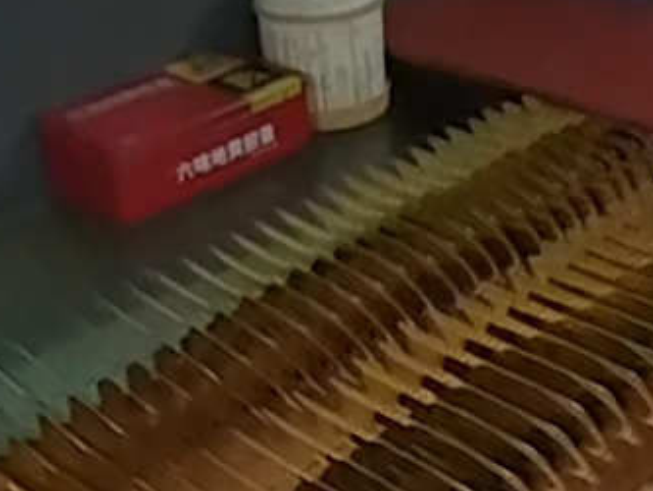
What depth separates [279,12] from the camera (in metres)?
0.876

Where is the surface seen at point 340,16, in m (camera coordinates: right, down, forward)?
(0.010, -0.162, 0.861)

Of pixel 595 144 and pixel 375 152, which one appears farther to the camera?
pixel 375 152

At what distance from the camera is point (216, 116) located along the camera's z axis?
2.697ft

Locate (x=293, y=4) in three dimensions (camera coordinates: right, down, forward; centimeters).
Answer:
(-2.4, -17.1, 86.2)

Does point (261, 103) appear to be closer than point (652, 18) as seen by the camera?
Yes

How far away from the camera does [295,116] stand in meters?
0.866

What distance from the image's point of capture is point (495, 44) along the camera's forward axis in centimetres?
124.1

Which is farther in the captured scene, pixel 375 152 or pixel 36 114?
pixel 375 152

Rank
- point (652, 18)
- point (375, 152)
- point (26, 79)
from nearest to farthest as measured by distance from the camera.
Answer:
point (26, 79) → point (375, 152) → point (652, 18)

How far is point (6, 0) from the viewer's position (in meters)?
0.816

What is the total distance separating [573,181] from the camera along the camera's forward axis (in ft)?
1.861

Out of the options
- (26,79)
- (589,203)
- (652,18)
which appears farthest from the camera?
(652,18)

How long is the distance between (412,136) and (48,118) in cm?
27.9

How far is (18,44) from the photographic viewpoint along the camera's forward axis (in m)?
0.828

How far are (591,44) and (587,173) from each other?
595 mm

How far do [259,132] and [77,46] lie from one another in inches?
5.37

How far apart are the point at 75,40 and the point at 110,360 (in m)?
0.260

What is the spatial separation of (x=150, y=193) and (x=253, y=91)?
0.124 meters

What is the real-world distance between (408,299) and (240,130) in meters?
0.341

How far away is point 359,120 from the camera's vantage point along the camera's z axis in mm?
912

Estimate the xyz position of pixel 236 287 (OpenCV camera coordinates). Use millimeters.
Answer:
(-52, 24, 688)

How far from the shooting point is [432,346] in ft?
1.750
